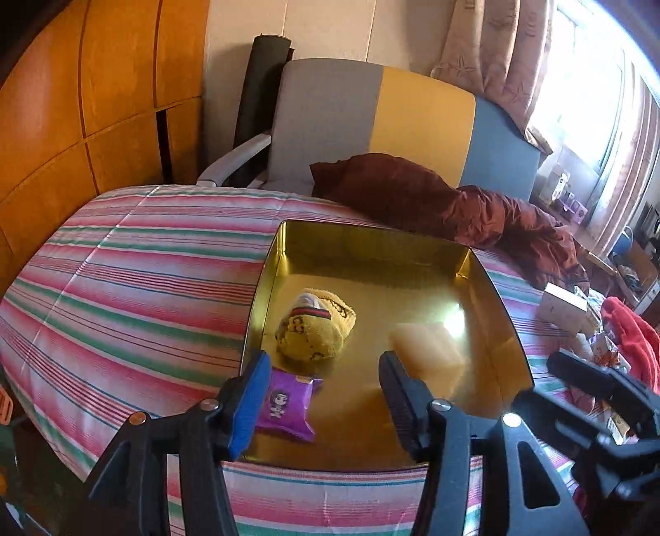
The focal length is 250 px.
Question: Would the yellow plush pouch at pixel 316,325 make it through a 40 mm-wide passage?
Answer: No

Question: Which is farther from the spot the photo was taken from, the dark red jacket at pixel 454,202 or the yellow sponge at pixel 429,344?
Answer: dark red jacket

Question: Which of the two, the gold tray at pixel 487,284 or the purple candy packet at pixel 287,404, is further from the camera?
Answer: gold tray

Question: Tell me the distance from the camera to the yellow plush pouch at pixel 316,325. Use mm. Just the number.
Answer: 219

